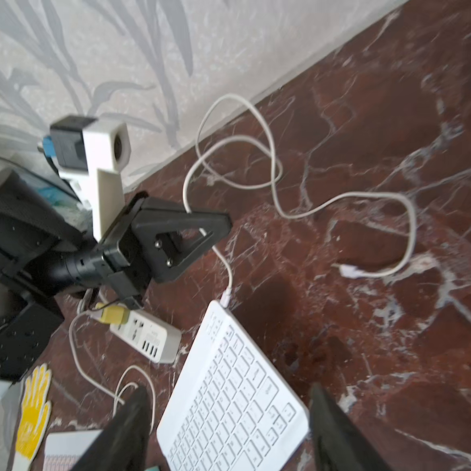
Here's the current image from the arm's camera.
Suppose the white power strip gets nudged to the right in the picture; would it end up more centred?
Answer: yes
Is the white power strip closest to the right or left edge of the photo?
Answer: left
